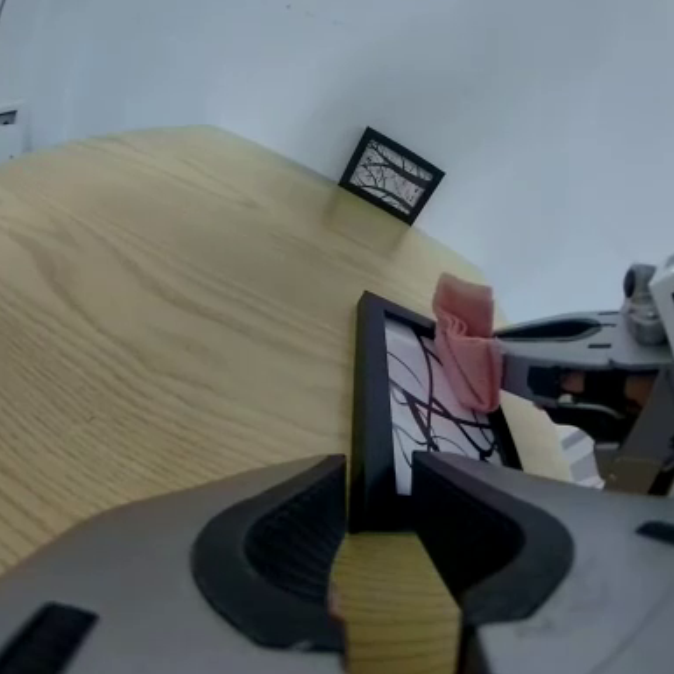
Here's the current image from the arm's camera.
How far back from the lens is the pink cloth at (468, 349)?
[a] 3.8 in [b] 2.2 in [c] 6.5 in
[c]
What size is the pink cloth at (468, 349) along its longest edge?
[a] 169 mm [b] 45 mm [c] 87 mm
[c]
